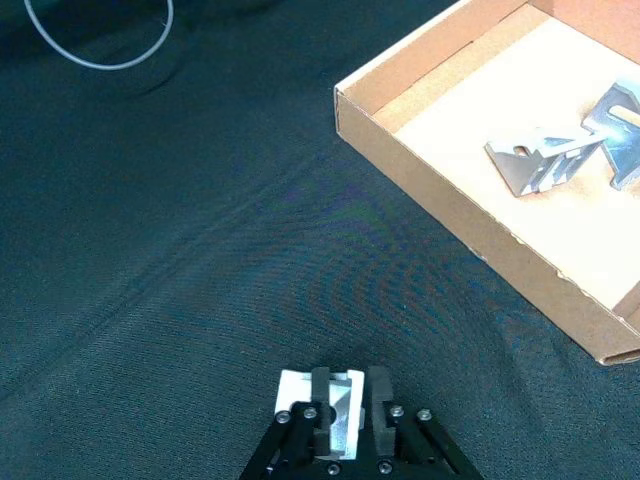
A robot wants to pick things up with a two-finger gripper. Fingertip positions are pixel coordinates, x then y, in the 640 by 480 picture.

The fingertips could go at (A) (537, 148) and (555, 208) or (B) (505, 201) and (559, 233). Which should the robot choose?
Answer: A

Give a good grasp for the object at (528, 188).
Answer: [[489, 162], [588, 181]]

